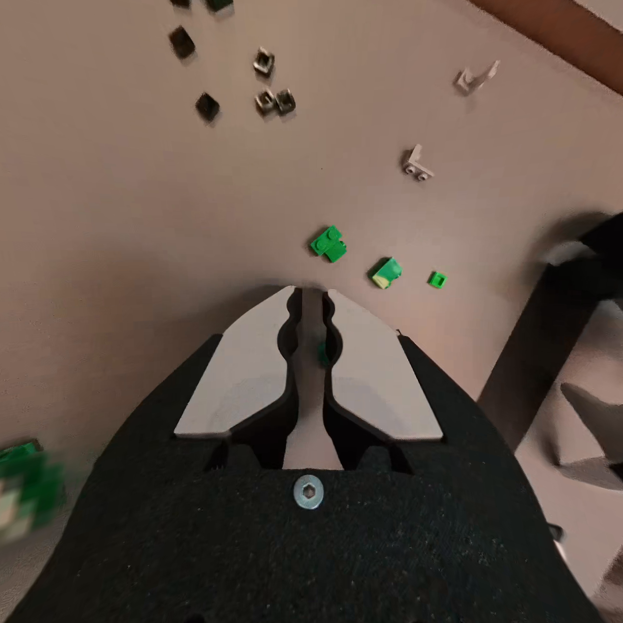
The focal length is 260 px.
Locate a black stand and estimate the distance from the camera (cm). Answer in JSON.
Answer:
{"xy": [539, 320], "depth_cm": 16.9}

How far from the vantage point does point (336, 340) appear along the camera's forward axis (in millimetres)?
94

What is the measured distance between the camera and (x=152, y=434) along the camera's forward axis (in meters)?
0.062

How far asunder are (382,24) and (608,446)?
26.4cm

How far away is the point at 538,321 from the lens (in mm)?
169

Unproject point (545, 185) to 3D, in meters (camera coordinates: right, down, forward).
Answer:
(0.137, -0.074, 0.153)

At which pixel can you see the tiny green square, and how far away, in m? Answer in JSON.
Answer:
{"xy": [438, 279], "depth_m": 0.155}

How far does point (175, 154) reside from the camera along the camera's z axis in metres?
0.130

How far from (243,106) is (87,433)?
7.75 inches

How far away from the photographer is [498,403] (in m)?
0.178

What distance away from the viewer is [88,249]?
0.133 meters

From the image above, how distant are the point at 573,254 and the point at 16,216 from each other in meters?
0.309

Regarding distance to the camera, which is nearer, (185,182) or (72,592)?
(72,592)

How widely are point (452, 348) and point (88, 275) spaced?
21.1 cm

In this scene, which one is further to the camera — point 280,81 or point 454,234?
point 454,234

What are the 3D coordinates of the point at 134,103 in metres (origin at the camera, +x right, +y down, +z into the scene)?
(-0.084, -0.099, 0.124)

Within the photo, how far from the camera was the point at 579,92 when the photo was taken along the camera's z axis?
14.5 cm

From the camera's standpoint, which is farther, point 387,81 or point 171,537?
point 387,81

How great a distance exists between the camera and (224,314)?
0.481 ft
